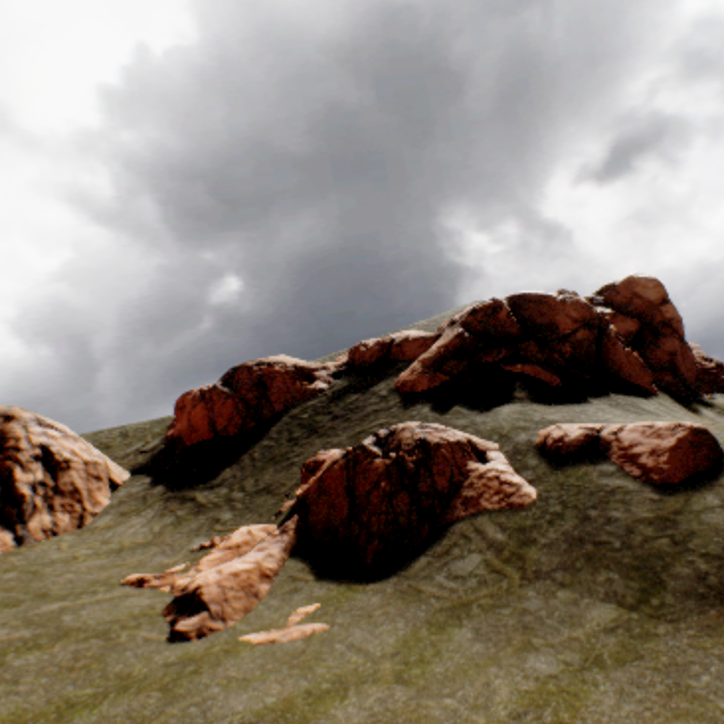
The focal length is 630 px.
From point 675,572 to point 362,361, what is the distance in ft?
64.1

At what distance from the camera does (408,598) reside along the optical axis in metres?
14.6

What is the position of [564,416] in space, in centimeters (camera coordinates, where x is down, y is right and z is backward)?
(190, 705, -2117)

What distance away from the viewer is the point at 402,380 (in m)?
27.0

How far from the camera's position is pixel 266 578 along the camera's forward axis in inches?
660

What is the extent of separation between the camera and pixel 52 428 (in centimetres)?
2660

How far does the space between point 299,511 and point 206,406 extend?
12.9 m

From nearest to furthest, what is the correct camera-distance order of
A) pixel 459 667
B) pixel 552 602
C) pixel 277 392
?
pixel 459 667 → pixel 552 602 → pixel 277 392

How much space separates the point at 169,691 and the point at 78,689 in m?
1.76

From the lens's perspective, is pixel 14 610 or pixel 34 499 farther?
pixel 34 499

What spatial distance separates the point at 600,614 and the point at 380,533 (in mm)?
6260

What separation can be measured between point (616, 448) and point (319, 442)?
39.3 feet

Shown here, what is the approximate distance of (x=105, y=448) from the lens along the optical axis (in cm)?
3747

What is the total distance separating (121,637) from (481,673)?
8.08 metres

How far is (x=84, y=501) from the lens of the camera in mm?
25792

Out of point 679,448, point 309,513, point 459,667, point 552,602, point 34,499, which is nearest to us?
point 459,667

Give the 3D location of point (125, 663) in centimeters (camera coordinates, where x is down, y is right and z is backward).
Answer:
(597, -457, -1347)

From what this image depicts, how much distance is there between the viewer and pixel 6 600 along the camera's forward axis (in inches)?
689

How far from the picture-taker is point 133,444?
36.1 meters

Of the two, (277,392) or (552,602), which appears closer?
(552,602)

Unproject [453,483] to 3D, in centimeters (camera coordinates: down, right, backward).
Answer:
(352, 274, -1819)

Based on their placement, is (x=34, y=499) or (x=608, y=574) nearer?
(x=608, y=574)

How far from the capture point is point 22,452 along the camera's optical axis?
24611 mm
